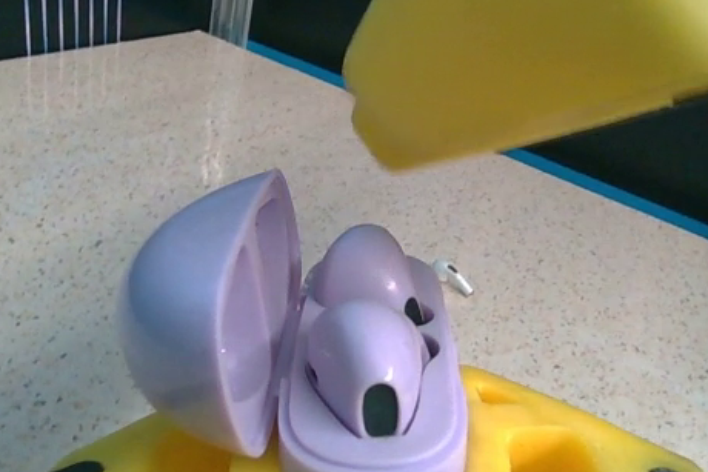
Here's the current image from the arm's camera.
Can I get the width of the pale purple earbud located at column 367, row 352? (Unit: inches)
Just about 0.5 in.
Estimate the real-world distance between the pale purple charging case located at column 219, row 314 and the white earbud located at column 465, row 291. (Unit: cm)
approx 35.6 cm
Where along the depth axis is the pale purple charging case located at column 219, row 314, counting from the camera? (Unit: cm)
About 5.6 cm from the camera.
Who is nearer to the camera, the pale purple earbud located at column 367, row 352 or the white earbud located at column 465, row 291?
The pale purple earbud sits closer.
